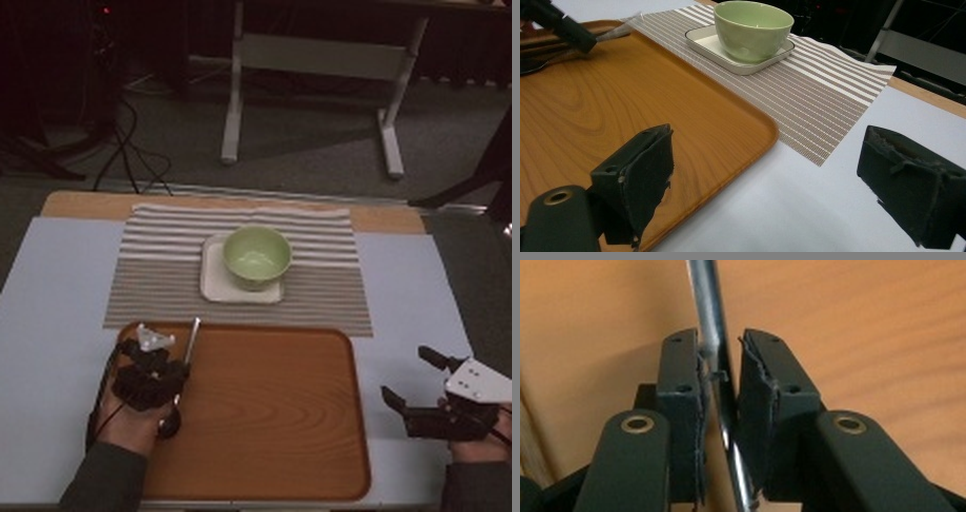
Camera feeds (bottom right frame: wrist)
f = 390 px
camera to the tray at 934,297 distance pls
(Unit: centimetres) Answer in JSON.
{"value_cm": 16.7}

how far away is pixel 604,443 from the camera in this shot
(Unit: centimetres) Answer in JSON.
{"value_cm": 6.4}

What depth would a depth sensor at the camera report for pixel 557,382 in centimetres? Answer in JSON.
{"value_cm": 10.9}

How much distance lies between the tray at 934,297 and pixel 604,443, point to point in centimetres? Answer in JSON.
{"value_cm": 15.0}

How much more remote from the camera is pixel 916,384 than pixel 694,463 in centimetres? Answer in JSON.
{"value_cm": 7.3}

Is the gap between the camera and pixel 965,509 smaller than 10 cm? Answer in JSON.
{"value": true}

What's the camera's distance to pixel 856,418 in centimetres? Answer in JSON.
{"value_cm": 7.8}

